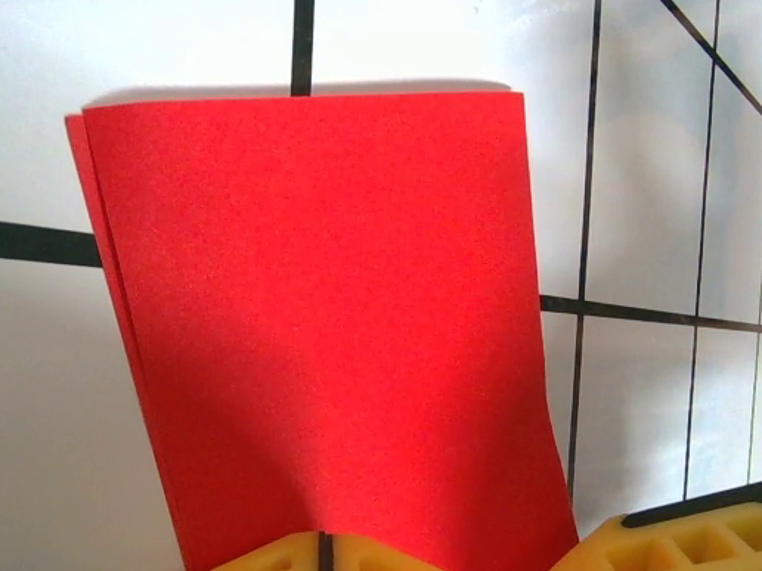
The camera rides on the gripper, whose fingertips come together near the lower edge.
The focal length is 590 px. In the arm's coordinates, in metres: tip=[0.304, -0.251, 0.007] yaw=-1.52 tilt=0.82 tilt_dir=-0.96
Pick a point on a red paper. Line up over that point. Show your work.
Red paper: pixel (321, 258)
Going straight down, the gripper lands at: (313, 559)
Gap right in the picture ≈ 0.000 m
Gap up in the picture ≈ 0.049 m
Picture right, in the arm's axes = (cos(yaw), sin(yaw)) = (cos(-1.52), sin(-1.52)) = (0.051, -0.999)
Picture up, in the arm's axes = (-sin(yaw), cos(yaw)) = (0.999, 0.051)
Move = gap right · picture right + gap up · picture up = 0.000 · (0.051, -0.999) + 0.049 · (0.999, 0.051) = (0.049, 0.002) m
Target = tip + move = (0.304, -0.251) + (0.049, 0.002) = (0.353, -0.249) m
Distance to move = √(0.049² + 0.002²) = 0.049 m
Already lined up (within 0.02 m)? 0.049 ≥ 0.02, so no
